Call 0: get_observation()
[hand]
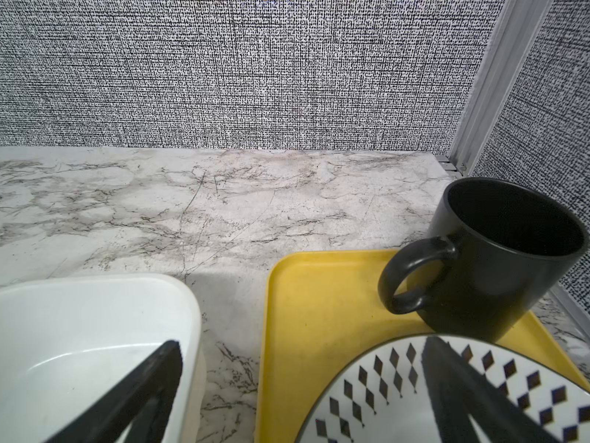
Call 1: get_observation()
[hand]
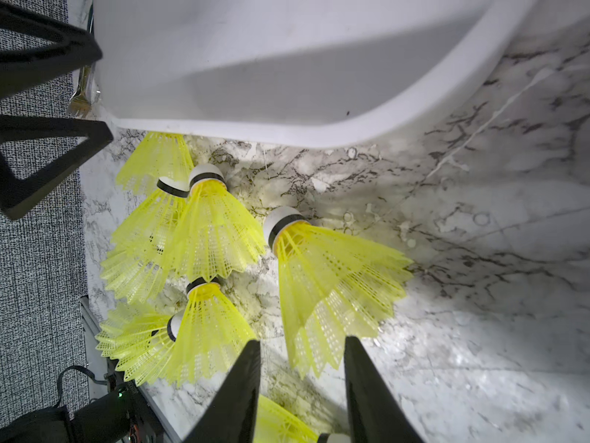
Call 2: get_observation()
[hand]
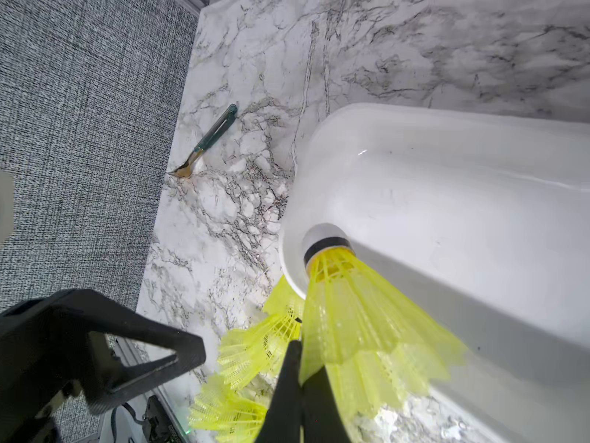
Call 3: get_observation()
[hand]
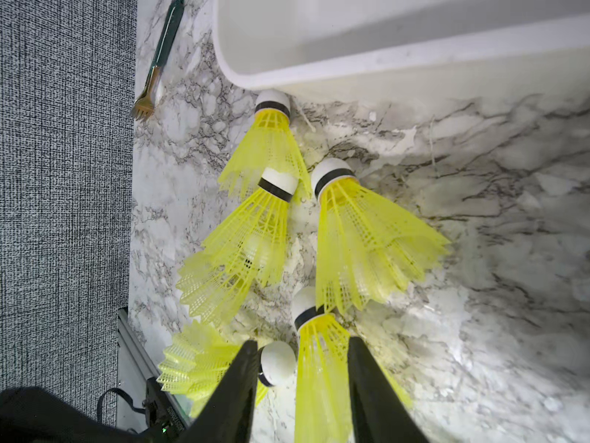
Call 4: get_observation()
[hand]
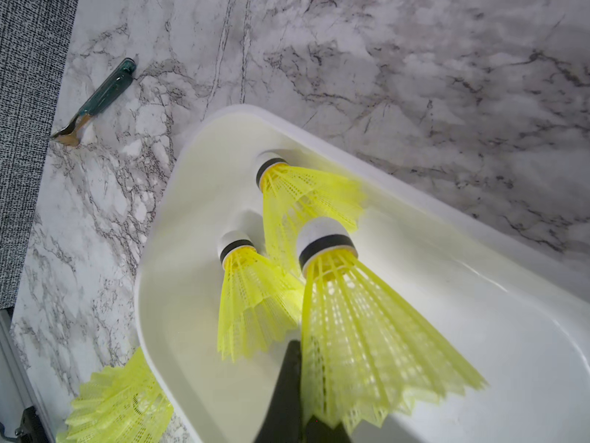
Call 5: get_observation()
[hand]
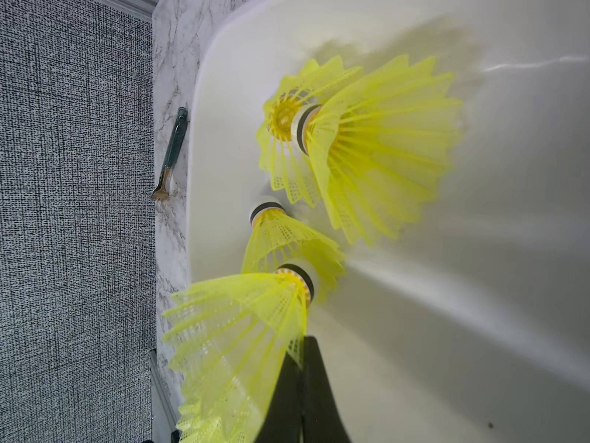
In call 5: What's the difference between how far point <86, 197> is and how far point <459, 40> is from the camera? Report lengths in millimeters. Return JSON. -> {"estimate_mm": 423}
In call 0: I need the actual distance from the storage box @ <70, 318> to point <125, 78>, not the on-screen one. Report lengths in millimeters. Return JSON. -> {"estimate_mm": 386}
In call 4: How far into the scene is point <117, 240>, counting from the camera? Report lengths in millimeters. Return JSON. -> {"estimate_mm": 306}
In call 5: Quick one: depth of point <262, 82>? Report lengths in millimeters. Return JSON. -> {"estimate_mm": 149}
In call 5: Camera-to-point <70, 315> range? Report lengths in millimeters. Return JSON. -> {"estimate_mm": 529}
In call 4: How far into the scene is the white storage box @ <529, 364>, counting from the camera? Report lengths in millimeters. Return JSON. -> {"estimate_mm": 120}
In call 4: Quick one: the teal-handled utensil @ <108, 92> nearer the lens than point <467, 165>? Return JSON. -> {"estimate": false}
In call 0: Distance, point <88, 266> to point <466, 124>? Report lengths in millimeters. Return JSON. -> {"estimate_mm": 568}
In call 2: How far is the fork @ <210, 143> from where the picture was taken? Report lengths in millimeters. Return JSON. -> {"estimate_mm": 437}
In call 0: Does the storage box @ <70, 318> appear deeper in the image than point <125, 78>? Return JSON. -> {"estimate": false}
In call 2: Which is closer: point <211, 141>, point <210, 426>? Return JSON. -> {"estimate": "point <210, 426>"}
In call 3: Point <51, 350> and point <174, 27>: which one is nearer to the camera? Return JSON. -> {"estimate": "point <174, 27>"}
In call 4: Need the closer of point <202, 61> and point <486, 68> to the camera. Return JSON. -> {"estimate": "point <486, 68>"}
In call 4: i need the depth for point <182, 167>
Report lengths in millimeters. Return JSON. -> {"estimate_mm": 160}
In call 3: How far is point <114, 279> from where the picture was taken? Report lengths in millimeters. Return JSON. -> {"estimate_mm": 552}
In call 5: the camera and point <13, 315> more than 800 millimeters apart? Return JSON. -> {"estimate": false}
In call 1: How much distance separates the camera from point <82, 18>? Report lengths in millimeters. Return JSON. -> {"estimate_mm": 402}
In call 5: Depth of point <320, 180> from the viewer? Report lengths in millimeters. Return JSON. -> {"estimate_mm": 117}
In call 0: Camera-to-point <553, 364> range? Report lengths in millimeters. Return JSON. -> {"estimate_mm": 182}
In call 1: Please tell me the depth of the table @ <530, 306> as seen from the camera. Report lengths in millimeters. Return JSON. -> {"estimate_mm": 92}
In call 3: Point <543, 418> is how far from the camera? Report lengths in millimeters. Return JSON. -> {"estimate_mm": 100}
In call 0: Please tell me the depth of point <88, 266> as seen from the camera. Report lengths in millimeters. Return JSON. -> {"estimate_mm": 263}
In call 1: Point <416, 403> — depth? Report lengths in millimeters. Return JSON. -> {"estimate_mm": 123}
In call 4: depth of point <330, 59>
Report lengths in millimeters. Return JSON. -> {"estimate_mm": 174}
